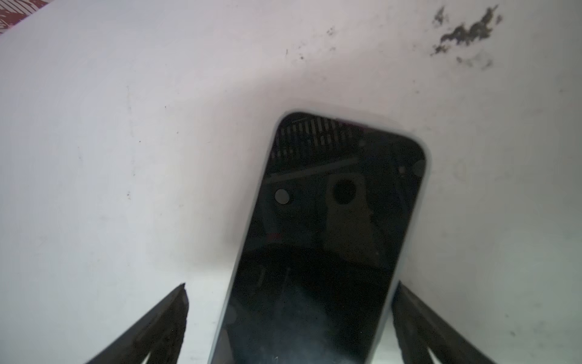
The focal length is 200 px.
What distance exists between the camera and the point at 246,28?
0.120m

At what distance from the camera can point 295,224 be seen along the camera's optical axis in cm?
9.7

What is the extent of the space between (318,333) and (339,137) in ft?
0.275

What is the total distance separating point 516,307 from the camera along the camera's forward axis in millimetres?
81

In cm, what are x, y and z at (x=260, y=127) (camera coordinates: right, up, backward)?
(-1.6, 2.7, -11.4)

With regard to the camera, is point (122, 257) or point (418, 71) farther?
point (122, 257)

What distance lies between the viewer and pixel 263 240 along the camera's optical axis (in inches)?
3.99

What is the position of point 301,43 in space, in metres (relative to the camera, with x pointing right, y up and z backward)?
(0.006, 0.069, -0.111)

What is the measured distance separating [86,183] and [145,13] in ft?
0.393

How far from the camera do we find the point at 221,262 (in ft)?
0.383

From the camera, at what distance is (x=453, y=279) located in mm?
86

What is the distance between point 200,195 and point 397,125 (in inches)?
4.43

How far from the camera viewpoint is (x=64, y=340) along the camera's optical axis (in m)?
0.146

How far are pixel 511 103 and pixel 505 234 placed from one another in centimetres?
5.1

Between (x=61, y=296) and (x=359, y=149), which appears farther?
(x=61, y=296)

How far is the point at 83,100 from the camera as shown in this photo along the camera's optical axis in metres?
0.152

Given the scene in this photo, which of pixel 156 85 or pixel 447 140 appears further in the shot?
pixel 156 85

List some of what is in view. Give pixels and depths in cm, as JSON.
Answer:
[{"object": "pale blue case", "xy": [327, 237], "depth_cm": 9.3}]
